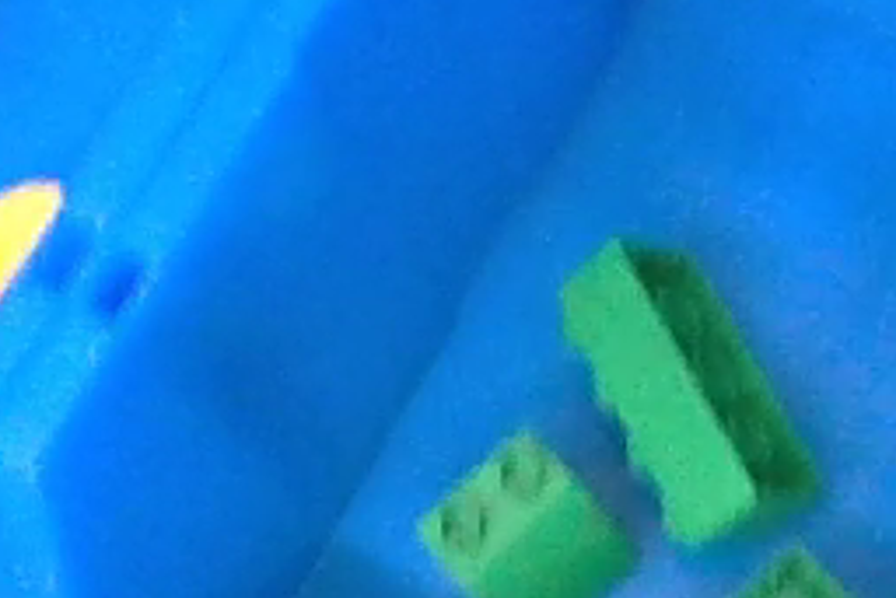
If this image were displayed normally, would the green brick @ (694, 403) show up on the left or right half? -> Right
Which side of the green brick @ (694, 403) do I nudge, right or left, so it ends up farther from the middle of the image? -> Left
